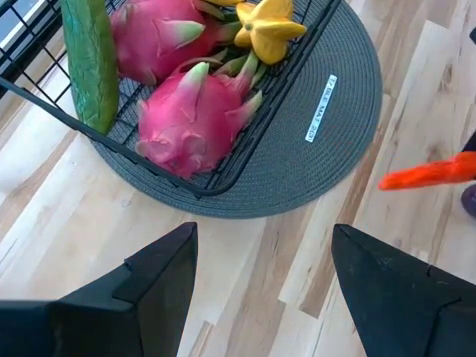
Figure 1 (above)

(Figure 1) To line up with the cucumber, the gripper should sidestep left.
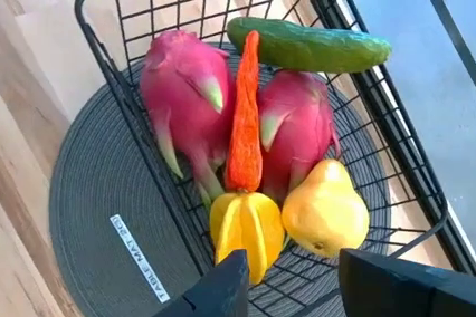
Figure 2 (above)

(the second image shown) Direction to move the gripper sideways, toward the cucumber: right.
